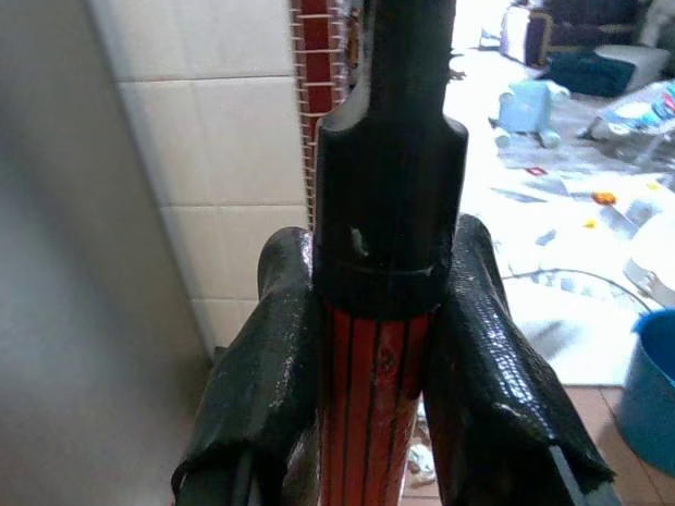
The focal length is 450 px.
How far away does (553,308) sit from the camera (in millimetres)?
1293

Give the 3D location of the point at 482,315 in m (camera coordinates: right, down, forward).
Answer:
(0.022, 0.009, 0.067)

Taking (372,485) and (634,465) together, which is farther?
(634,465)

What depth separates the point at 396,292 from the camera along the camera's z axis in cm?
6.8

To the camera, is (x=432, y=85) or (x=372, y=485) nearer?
(x=432, y=85)

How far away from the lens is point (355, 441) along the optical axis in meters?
0.091

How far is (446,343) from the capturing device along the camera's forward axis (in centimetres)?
6.9

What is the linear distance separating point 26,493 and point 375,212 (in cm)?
60.4

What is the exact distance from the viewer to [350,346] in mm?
76

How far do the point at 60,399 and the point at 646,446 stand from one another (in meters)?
1.043

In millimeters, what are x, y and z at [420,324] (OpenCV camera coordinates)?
(14, 12, 73)

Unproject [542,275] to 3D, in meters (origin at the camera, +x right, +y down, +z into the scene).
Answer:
(0.658, 0.073, 1.424)

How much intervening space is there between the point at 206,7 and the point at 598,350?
1176mm

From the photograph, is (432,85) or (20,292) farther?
(20,292)

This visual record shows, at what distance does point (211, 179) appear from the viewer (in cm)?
82.9

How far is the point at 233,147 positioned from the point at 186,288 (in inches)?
13.50

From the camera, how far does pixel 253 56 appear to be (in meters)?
0.691

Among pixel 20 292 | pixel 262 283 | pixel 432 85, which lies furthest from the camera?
pixel 20 292

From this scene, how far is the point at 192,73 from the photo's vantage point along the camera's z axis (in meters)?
0.715

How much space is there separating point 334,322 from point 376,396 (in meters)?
0.018

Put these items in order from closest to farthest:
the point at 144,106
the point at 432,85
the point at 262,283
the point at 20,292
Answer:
the point at 432,85
the point at 262,283
the point at 20,292
the point at 144,106

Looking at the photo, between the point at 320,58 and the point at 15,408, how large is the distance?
600 millimetres

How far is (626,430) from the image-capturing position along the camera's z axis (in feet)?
3.076
